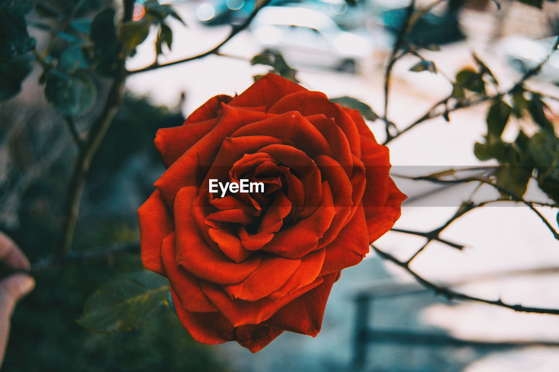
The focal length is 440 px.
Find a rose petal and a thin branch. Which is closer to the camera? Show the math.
Rose petal: at (249, 307), depth: about 13.7 cm
Thin branch: at (429, 237), depth: about 19.0 cm
Depths: 13.7 < 19.0
Answer: rose petal
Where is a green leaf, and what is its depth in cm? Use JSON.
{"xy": [125, 302], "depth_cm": 21.1}
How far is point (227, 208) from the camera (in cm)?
14.5
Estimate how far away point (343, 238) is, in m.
0.142
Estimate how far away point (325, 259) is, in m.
0.142
